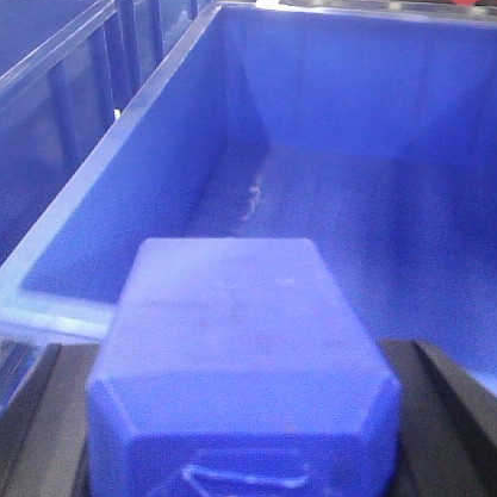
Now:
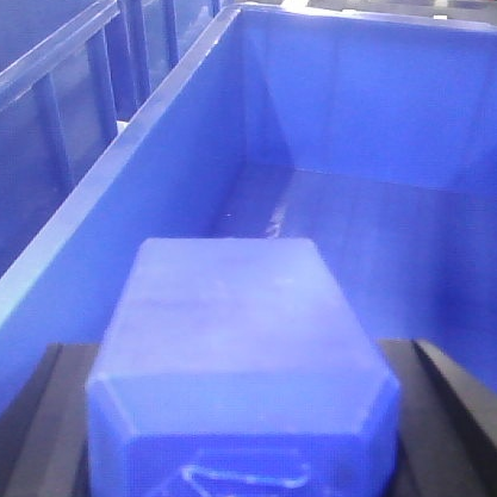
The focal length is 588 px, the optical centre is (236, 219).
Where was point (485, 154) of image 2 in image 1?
[430, 127]
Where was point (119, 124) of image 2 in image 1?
[115, 111]
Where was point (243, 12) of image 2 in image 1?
[224, 8]
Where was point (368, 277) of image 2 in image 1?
[334, 227]
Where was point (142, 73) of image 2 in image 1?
[133, 67]
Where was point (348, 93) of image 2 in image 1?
[314, 77]
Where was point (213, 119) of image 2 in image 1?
[201, 98]
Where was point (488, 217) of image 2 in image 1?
[433, 180]
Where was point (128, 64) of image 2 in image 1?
[122, 58]
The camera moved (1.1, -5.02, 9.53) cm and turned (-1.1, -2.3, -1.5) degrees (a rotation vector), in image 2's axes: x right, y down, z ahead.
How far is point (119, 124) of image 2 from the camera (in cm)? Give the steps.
Match in image 1: (115, 111)
Lens distortion: small
Without the rotation = (115, 111) rotated by (1.1, 2.3, 1.5) degrees = (142, 97)
Disparity in y = 97 − 124 = -27 px
Pixels from centre = 97 − 219 = -122 px
Depth = (focal length × move down − pixels from centre × move ahead) ÷ disparity = (588 × (-5.02) − (-122) × 9.53) ÷ (-27) = (-2951.76 − (-1162.66)) ÷ (-27) = -1789.1 ÷ (-27) = 66.3 cm
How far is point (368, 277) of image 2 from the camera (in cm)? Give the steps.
Match in image 1: (334, 227)
Lens distortion: small
Without the rotation = (334, 227) rotated by (1.1, 2.3, 1.5) degrees = (358, 219)
Disparity in y = 219 − 277 = -58 px
Pixels from centre = 219 − 219 = 0 px
Depth = (focal length × move down − pixels from centre × move ahead) ÷ disparity = (588 × (-5.02) − 0 × 9.53) ÷ (-58) = (-2951.76 − 0) ÷ (-58) = -2951.76 ÷ (-58) = 50.9 cm
